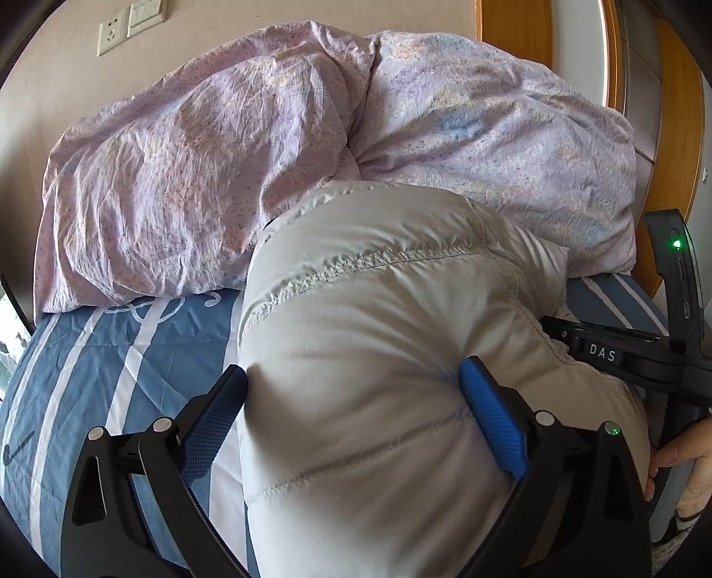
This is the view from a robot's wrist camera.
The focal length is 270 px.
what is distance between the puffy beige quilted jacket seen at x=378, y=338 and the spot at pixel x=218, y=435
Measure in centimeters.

Approx. 7.4 centimetres.

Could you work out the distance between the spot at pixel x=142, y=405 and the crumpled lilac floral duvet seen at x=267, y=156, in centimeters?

Approx. 27.6 centimetres.

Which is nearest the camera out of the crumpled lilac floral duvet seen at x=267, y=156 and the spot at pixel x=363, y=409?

The spot at pixel x=363, y=409.

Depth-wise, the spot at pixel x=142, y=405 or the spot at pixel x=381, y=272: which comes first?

The spot at pixel x=381, y=272.

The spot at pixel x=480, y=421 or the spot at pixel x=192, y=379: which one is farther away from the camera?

The spot at pixel x=192, y=379.

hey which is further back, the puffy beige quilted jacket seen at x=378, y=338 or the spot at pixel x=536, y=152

The spot at pixel x=536, y=152.

